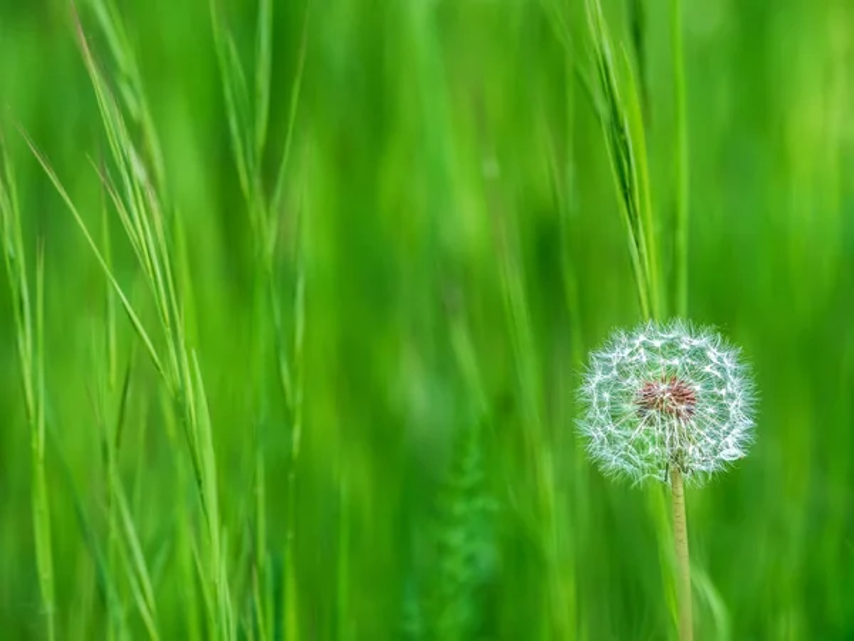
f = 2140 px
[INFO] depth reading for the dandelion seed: 21 in.
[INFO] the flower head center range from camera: 21 in.
